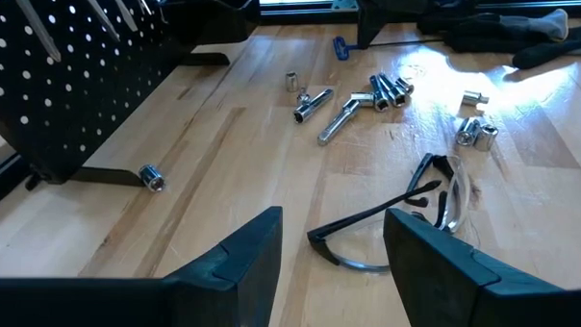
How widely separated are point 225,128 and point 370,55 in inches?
9.81

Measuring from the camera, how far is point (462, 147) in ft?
0.974

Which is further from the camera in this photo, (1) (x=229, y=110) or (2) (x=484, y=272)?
(1) (x=229, y=110)

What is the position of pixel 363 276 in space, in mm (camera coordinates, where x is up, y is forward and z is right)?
(-78, 213, 50)

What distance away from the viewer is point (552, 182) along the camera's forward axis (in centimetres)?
25.5

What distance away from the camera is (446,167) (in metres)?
0.273

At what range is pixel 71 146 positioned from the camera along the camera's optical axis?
0.962 ft

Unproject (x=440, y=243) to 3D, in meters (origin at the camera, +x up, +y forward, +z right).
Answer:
(-0.019, 0.074, 0.036)

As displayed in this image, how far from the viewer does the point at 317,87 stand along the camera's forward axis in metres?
0.409

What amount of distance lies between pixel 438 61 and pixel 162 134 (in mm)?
375

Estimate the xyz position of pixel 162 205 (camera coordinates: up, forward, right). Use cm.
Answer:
(-3.8, 28.2, -11.6)

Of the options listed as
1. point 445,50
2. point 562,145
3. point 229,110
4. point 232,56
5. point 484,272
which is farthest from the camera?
point 232,56

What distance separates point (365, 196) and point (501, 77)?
26.8cm

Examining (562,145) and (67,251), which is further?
(562,145)

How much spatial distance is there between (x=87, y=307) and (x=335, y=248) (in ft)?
0.685

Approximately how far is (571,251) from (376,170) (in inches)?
5.89

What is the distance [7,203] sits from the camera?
305mm

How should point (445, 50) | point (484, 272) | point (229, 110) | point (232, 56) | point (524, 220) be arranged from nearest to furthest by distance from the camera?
point (484, 272) → point (524, 220) → point (229, 110) → point (445, 50) → point (232, 56)

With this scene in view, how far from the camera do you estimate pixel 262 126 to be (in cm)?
35.7

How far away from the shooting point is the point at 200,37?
402 mm

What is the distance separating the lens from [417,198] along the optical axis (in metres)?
0.257

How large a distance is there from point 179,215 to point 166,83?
10.43 inches
